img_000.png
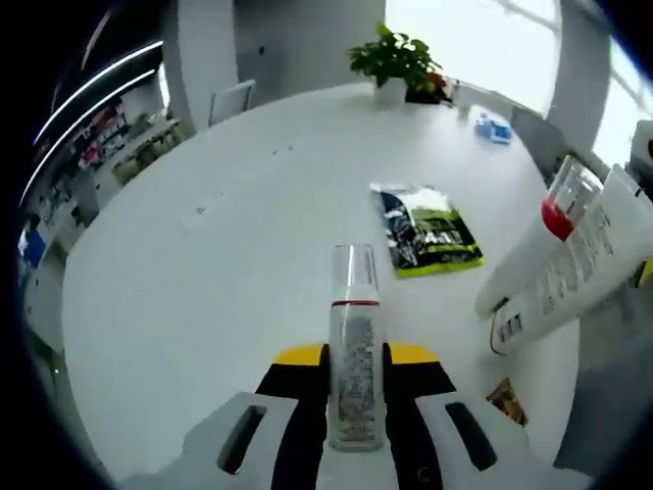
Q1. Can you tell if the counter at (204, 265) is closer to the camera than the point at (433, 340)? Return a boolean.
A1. false

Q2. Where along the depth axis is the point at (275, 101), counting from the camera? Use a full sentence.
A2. The point at (275, 101) appears at a camera distance of 82.6 cm.

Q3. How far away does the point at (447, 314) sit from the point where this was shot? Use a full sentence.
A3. The range from the camera to the point at (447, 314) is 19.0 cm.

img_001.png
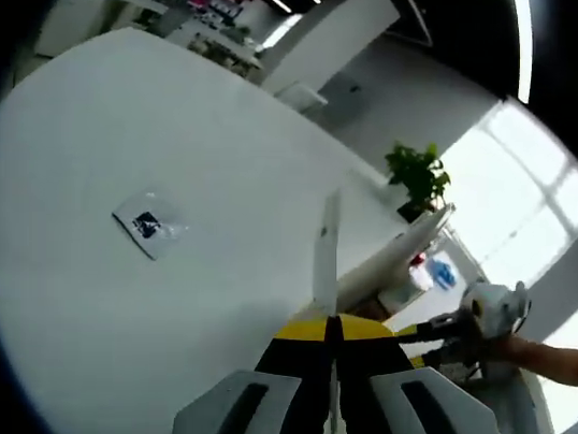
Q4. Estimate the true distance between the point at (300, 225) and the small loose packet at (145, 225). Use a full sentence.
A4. The segment joining the point at (300, 225) and the small loose packet at (145, 225) has a length of 23.5 cm.

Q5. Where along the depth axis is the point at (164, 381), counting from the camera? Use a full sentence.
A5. The point at (164, 381) sits 10.5 cm from the camera.

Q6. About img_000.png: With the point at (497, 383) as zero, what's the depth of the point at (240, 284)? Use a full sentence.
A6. Taking the point at (497, 383) as the reference, the point at (240, 284) is farther away by 7.1 cm.

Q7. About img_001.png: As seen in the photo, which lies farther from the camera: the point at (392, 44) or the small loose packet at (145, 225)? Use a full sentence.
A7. Looking at the point at (392, 44) and the small loose packet at (145, 225), the one further back is the point at (392, 44).

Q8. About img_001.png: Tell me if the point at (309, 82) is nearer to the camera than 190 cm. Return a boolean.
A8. false

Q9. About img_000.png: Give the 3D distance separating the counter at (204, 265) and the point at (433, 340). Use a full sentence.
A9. The distance from the counter at (204, 265) to the point at (433, 340) is 26.6 cm.

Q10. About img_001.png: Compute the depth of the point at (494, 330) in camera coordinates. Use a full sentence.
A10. The camera sees the point at (494, 330) at a depth of 15.5 cm.

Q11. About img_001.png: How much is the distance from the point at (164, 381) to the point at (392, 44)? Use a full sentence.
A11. The point at (164, 381) and the point at (392, 44) are 387.5 cm apart.

